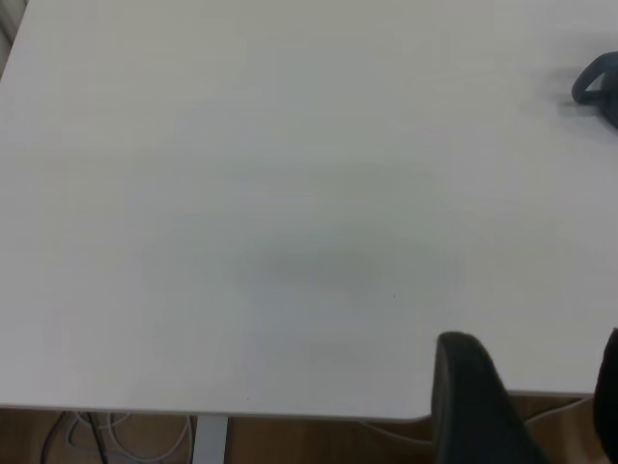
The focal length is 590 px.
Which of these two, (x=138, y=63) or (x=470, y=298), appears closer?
(x=470, y=298)

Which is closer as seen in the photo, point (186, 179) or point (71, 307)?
point (71, 307)

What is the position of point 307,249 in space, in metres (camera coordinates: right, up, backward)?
(-0.007, -0.009, -0.503)

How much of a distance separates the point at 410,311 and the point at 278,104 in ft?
0.785

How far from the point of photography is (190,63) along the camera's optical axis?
1.952ft

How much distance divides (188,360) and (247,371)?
1.84 inches

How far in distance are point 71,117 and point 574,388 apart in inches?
19.49

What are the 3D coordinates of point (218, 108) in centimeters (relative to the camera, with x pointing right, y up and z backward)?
(-9.3, 12.5, -57.0)

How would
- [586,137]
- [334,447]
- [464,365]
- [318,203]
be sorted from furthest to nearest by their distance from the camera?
[334,447] → [586,137] → [318,203] → [464,365]

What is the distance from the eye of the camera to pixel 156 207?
52.0cm

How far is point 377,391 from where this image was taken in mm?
450

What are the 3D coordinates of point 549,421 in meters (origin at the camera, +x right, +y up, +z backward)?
(0.474, -0.370, -1.208)

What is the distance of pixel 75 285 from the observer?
486mm

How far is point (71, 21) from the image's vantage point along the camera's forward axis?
61.7 cm

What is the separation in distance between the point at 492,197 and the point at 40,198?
39.9 centimetres

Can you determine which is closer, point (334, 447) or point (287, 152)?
point (287, 152)

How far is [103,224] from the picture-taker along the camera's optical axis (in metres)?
0.511

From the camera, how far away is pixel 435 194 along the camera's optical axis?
529mm

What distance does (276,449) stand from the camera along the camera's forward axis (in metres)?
1.156

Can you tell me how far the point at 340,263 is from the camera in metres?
0.498

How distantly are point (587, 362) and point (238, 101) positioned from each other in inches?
15.06

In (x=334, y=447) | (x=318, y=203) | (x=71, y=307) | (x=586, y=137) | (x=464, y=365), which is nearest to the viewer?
(x=464, y=365)

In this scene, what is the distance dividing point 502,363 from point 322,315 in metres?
0.145
